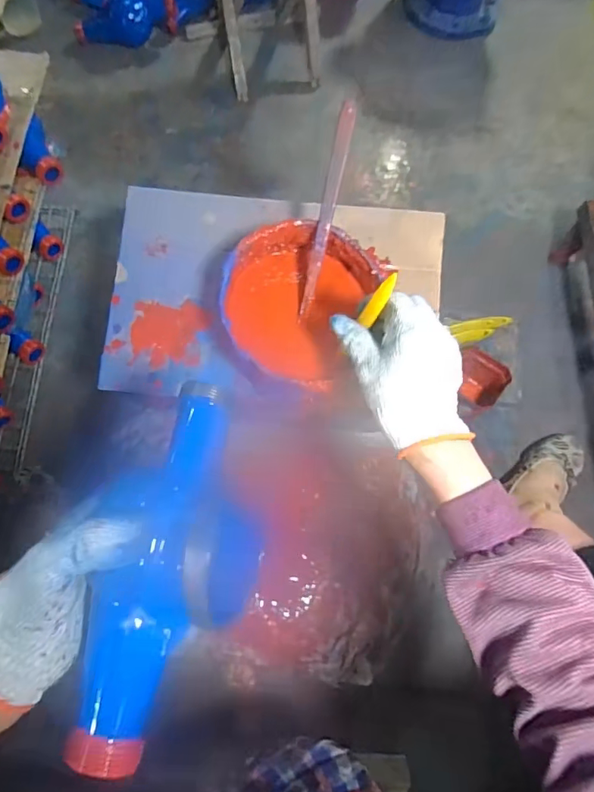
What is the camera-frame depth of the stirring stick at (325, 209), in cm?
47.3
